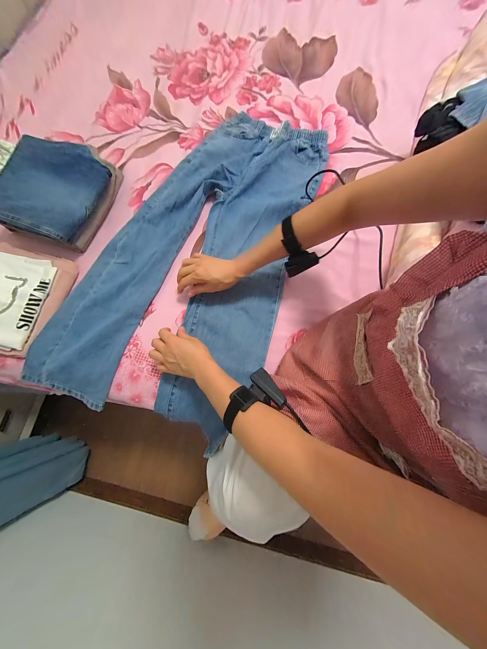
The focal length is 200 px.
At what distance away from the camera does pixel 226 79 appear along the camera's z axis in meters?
0.698

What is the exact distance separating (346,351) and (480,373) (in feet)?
0.699

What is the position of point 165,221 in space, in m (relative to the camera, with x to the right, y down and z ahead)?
(-0.208, -0.278, 0.550)

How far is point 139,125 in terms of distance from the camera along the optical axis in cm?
65.7

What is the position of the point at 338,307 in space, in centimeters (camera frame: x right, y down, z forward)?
(23.7, -4.2, 51.0)

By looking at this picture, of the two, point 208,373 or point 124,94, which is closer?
point 208,373

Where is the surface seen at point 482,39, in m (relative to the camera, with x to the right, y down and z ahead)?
(0.604, -0.721, 0.517)

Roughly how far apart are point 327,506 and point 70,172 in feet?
2.755

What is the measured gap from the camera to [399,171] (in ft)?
0.890

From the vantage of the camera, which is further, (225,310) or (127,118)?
(127,118)

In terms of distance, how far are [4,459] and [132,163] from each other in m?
1.007

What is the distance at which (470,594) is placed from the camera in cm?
14.2

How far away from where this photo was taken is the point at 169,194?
0.578 metres

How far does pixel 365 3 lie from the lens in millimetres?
744

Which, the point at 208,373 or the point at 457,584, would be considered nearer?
the point at 457,584

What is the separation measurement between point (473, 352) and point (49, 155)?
90.1 centimetres

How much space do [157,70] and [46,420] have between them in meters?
1.427

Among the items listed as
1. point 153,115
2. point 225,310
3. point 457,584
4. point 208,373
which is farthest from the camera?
point 153,115

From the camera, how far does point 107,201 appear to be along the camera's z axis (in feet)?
1.861

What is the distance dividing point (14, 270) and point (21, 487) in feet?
2.202

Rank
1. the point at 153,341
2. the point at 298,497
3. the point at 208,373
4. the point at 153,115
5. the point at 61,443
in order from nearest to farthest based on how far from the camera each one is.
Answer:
the point at 298,497, the point at 208,373, the point at 153,341, the point at 153,115, the point at 61,443

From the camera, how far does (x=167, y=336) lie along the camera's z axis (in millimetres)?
415

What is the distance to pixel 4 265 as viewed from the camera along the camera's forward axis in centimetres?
50.7
